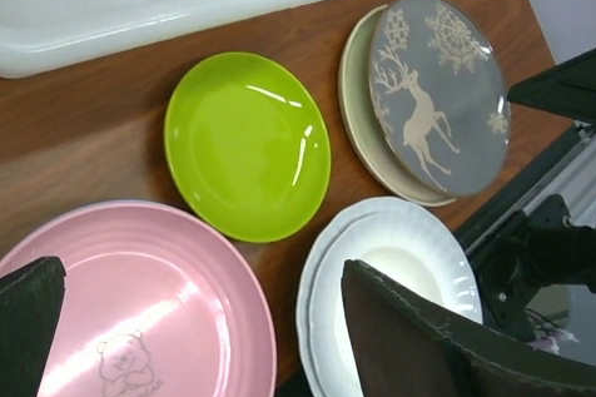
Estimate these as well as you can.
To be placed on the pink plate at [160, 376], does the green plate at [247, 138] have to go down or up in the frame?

down

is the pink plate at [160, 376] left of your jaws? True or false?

true

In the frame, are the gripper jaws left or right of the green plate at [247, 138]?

left

